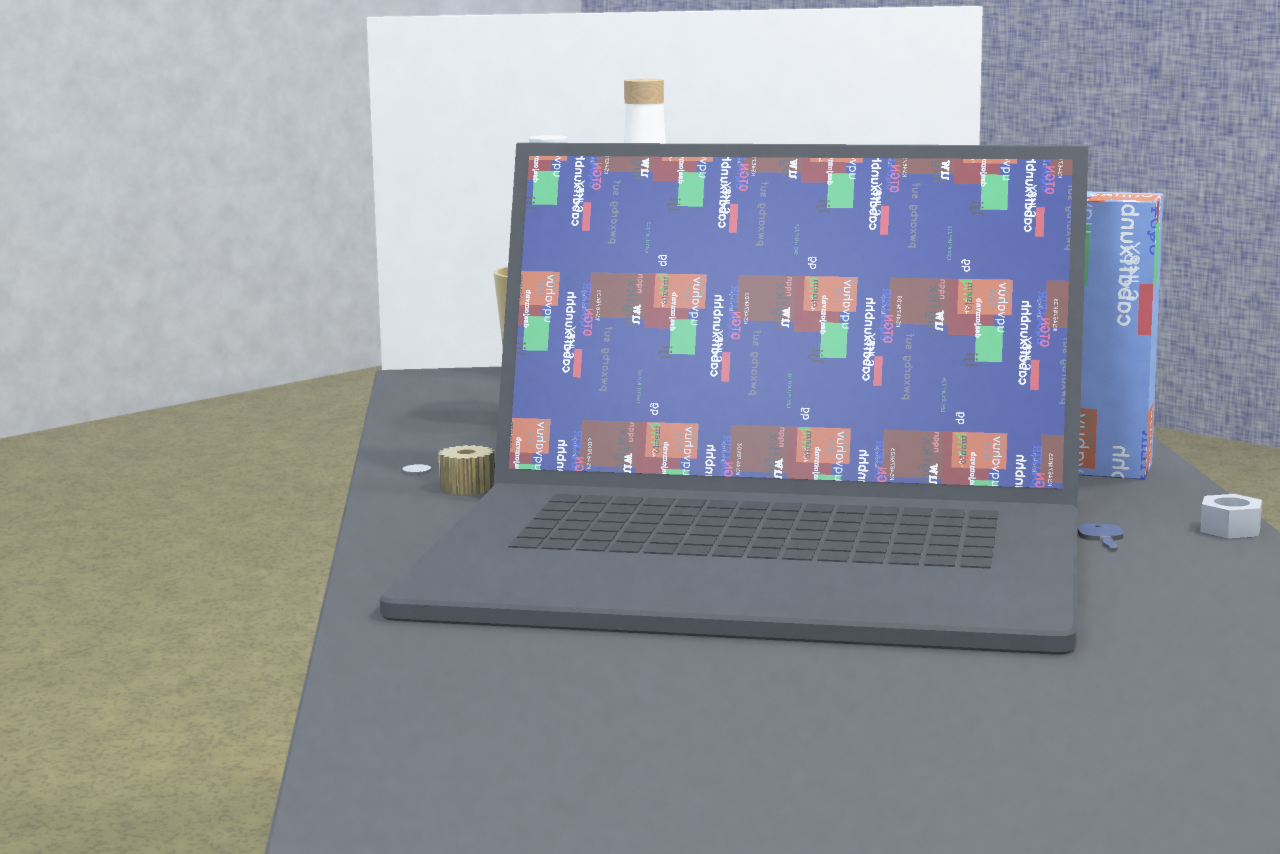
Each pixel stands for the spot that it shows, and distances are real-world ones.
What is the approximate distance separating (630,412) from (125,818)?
1.769m

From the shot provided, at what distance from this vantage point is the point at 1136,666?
101.1 cm

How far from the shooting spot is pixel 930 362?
1272mm

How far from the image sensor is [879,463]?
1270 mm

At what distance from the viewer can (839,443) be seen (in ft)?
4.185

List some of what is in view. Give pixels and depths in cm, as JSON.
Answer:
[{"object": "key", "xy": [1101, 534], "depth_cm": 121.7}, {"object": "nut", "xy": [1231, 516], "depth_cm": 121.1}]

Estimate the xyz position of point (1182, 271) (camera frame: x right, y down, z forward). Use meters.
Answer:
(1.224, -0.351, 4.813)

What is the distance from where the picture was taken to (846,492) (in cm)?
127.1

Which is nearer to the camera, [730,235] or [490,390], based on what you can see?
[730,235]

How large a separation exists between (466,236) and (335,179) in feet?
11.988

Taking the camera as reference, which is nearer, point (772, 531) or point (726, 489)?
point (772, 531)

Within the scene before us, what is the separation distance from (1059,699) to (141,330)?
4.483 m

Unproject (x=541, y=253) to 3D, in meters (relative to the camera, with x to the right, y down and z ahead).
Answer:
(-0.061, -0.108, 1.327)

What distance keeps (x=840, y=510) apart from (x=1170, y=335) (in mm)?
3797

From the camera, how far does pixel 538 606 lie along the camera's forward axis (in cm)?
107.6

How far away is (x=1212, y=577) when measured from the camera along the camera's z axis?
45.06 inches

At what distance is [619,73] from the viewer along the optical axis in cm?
195.7

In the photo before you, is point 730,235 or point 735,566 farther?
point 730,235
